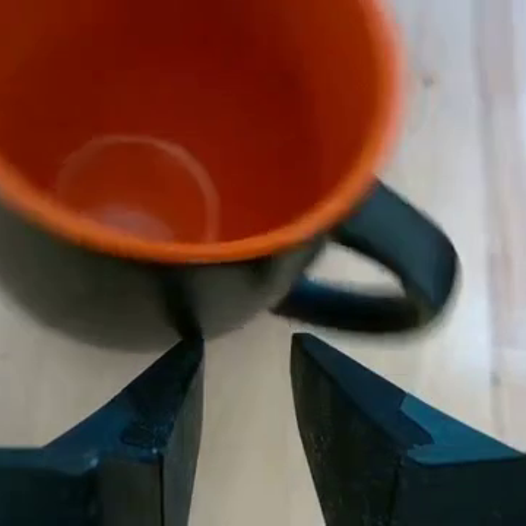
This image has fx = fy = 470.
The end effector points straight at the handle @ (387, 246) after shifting 0.028 m right and 0.027 m up.
